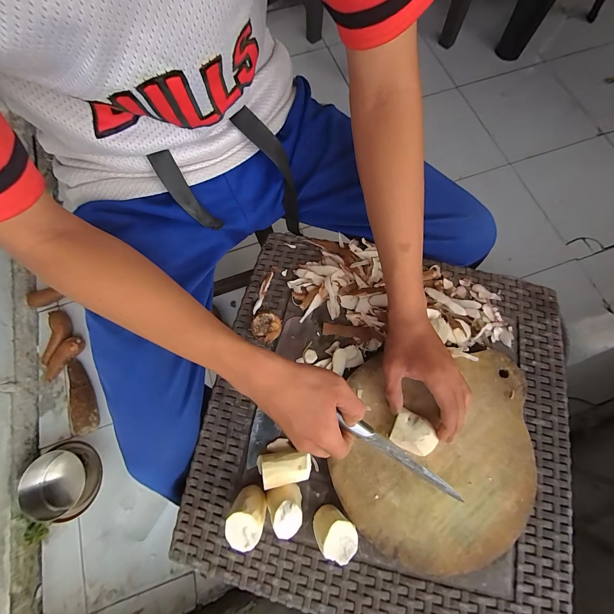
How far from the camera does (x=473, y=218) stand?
387mm

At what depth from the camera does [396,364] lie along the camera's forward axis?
323 millimetres

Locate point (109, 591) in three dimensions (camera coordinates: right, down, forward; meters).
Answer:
(-0.465, 0.670, 0.669)

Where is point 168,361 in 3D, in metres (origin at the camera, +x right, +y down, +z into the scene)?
(-0.165, 0.065, 0.338)

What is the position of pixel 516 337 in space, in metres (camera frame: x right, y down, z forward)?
(0.287, 0.042, 0.390)

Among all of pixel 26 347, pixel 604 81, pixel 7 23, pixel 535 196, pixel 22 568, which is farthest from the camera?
pixel 604 81

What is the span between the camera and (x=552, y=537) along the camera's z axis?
1.044 ft

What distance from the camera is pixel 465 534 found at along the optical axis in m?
0.309

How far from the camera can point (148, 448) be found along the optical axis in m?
0.326

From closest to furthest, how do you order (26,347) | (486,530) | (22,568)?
(486,530) → (22,568) → (26,347)

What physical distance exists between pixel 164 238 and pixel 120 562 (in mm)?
819

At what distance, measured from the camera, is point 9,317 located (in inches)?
32.24

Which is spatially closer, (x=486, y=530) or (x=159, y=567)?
(x=486, y=530)

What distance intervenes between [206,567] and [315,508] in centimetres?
13.6

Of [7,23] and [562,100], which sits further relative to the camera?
[562,100]

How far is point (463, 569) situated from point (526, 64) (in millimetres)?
1960

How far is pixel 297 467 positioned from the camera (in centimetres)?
32.2

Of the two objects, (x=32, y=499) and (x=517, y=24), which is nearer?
(x=32, y=499)

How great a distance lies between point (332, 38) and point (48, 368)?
5.164 feet

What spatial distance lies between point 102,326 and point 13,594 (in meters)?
0.804

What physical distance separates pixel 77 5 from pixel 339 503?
452mm

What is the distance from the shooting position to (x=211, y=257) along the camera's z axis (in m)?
0.397

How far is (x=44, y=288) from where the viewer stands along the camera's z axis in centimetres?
89.4
